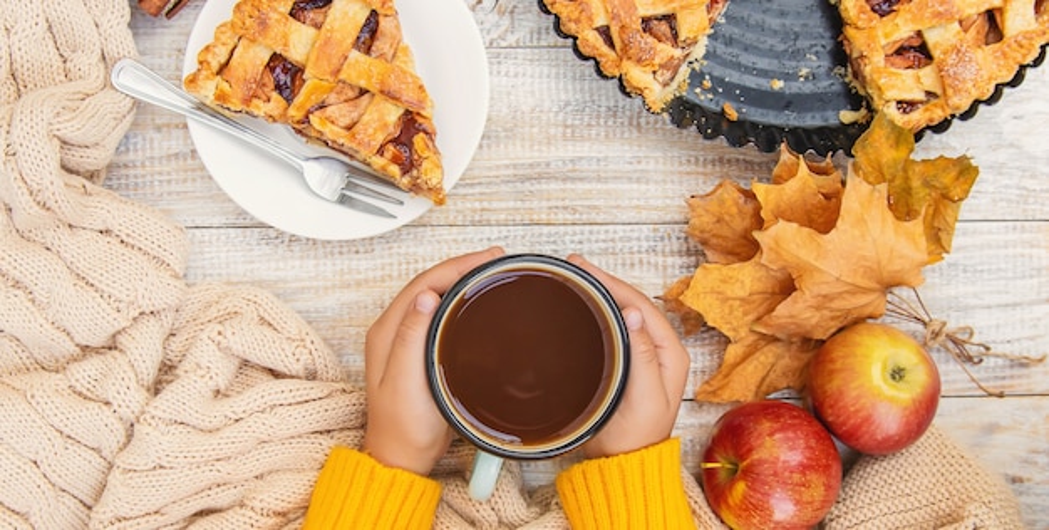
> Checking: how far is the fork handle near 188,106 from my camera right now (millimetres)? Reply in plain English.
The fork handle near 188,106 lies at roughly 753 mm from the camera.
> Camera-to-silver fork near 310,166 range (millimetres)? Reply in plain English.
The distance from the camera to the silver fork near 310,166 is 763 mm.
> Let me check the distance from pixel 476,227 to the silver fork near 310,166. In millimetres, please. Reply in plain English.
The Euclidean distance from pixel 476,227 to the silver fork near 310,166 measures 90 mm.
